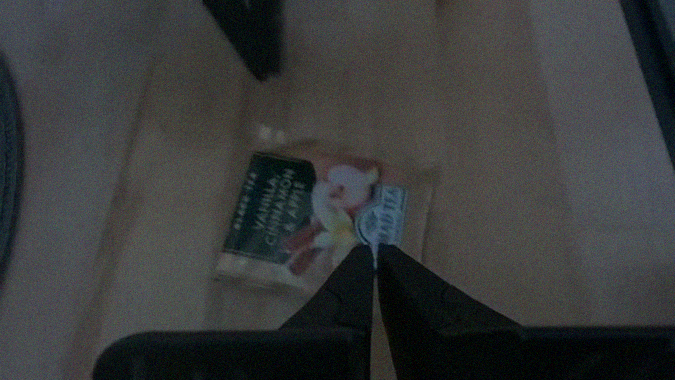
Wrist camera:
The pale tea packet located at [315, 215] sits 13.7 cm from the camera.
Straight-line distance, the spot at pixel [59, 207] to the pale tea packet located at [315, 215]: 10.9 cm.
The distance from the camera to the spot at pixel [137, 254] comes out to 13.4 cm.
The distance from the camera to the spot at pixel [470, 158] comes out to 14.3 cm.
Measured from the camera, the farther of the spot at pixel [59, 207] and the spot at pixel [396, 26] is the spot at pixel [396, 26].
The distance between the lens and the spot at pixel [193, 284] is 13.0 cm.
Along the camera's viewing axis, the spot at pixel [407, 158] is 14.4 cm out.
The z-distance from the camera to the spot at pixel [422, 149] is 14.5 cm.
